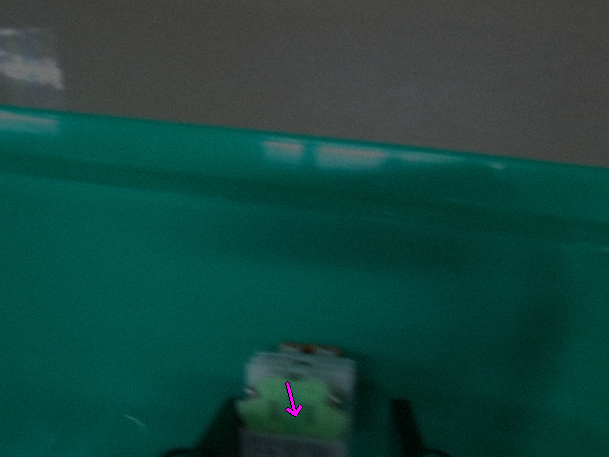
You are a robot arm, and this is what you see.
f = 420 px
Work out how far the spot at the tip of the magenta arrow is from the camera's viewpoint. 13.9 centimeters or so.
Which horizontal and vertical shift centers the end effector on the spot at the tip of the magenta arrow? Move 0.5 centimeters left and 1.4 centimeters up to align with the spot at the tip of the magenta arrow.
